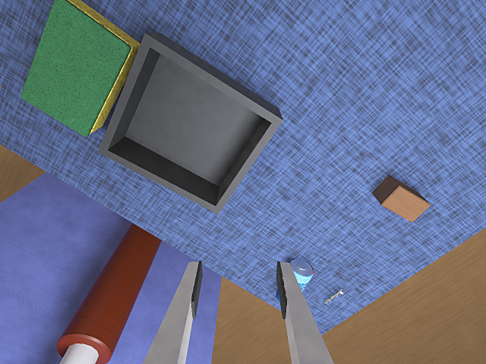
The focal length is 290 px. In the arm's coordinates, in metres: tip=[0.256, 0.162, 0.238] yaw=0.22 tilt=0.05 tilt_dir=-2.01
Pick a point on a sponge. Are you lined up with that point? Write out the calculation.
Sponge: pixel (79, 66)
Where the gripper would land: (245, 146)
Offset right in the picture ~ -0.147 m
Offset up in the picture ~ 0.084 m
Picture right, in the arm's axes = (cos(yaw), sin(yaw)) = (cos(0.22), sin(0.22)) = (0.976, 0.218)
Picture up, in the arm's axes = (-sin(yaw), cos(yaw)) = (-0.218, 0.976)
Move = offset right * picture right + offset up * picture up = -0.147 * (0.976, 0.218) + 0.084 * (-0.218, 0.976) = (-0.162, 0.050) m
Target = tip + move = (0.256, 0.162) + (-0.162, 0.050) = (0.094, 0.212) m
Distance to move = sqrt((-0.162)**2 + 0.050**2) = 0.170 m
Lined up (within 0.02 m)? 0.170 >= 0.02, so no
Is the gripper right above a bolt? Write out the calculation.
Bolt: pixel (334, 296)
Where the gripper would land: (245, 146)
Offset right in the picture ~ 0.134 m
Offset up in the picture ~ -0.227 m
Picture right, in the arm's axes = (cos(yaw), sin(yaw)) = (cos(0.22), sin(0.22)) = (0.976, 0.218)
Picture up, in the arm's axes = (-sin(yaw), cos(yaw)) = (-0.218, 0.976)
Move = offset right * picture right + offset up * picture up = 0.134 * (0.976, 0.218) + (-0.227) * (-0.218, 0.976) = (0.180, -0.192) m
Target = tip + move = (0.256, 0.162) + (0.180, -0.192) = (0.436, -0.030) m
Distance to move = sqrt(0.180**2 + (-0.192)**2) = 0.263 m
Lined up (within 0.02 m)? 0.263 >= 0.02, so no
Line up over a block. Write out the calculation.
Block: pixel (400, 199)
Where the gripper would land: (245, 146)
Offset right in the picture ~ 0.170 m
Offset up in the picture ~ -0.046 m
Picture right, in the arm's axes = (cos(yaw), sin(yaw)) = (cos(0.22), sin(0.22)) = (0.976, 0.218)
Picture up, in the arm's axes = (-sin(yaw), cos(yaw)) = (-0.218, 0.976)
Move = offset right * picture right + offset up * picture up = 0.170 * (0.976, 0.218) + (-0.046) * (-0.218, 0.976) = (0.176, -0.008) m
Target = tip + move = (0.256, 0.162) + (0.176, -0.008) = (0.432, 0.154) m
Distance to move = sqrt(0.176**2 + (-0.008)**2) = 0.176 m
Lined up already (within 0.02 m)? 0.176 >= 0.02, so no
